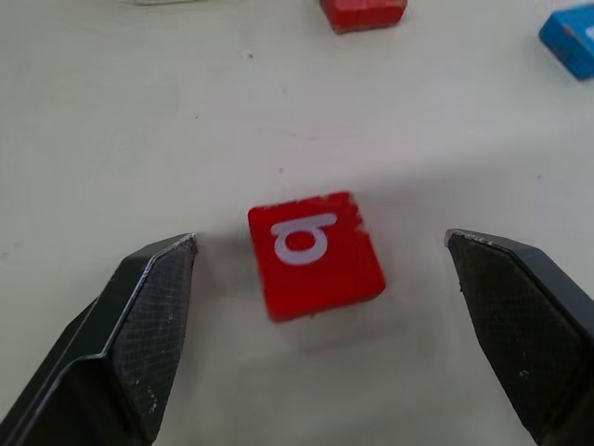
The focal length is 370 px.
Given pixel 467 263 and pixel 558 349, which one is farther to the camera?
pixel 467 263

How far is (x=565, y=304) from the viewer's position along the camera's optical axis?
0.061 meters

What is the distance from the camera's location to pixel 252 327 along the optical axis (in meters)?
0.095

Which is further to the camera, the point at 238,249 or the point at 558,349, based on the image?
the point at 238,249

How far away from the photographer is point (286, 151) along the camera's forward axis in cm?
11.8

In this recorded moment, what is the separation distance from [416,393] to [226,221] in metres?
0.067

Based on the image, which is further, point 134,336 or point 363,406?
point 363,406

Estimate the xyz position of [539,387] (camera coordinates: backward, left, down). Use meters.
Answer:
(-0.065, -0.045, 0.030)

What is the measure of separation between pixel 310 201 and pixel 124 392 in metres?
0.067

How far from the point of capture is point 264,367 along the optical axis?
91 millimetres

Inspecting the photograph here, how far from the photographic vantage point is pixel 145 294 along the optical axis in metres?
0.067

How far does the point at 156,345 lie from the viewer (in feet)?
0.231

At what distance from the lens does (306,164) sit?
0.382 feet

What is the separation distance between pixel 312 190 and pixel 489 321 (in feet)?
0.193

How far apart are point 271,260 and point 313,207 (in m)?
0.020

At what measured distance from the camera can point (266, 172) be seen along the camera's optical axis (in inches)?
4.50

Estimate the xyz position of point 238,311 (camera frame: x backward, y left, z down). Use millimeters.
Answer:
(-96, 14, 23)

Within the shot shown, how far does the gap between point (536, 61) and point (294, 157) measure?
0.364 ft

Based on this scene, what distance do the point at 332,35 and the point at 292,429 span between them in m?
0.137

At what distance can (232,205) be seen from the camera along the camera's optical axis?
0.108 m

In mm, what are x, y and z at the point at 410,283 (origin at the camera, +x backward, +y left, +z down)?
(-100, -32, 17)
